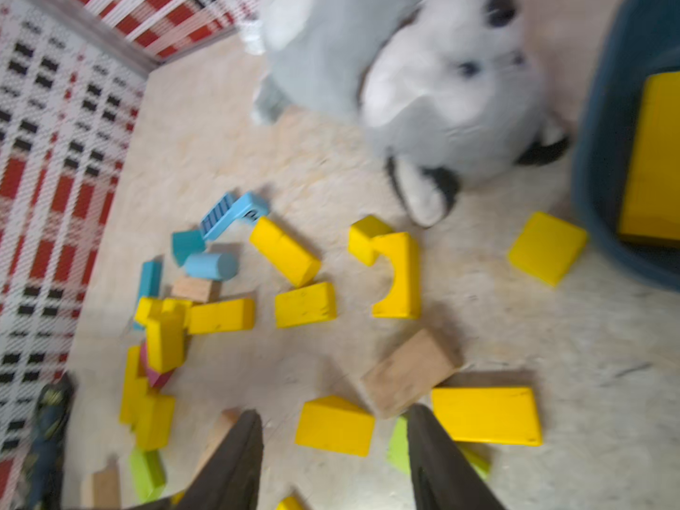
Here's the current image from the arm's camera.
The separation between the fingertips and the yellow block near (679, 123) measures 23.2 cm.
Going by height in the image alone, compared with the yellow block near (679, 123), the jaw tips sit lower.
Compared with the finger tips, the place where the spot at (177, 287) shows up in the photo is higher.
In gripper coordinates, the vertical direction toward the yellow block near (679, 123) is up.
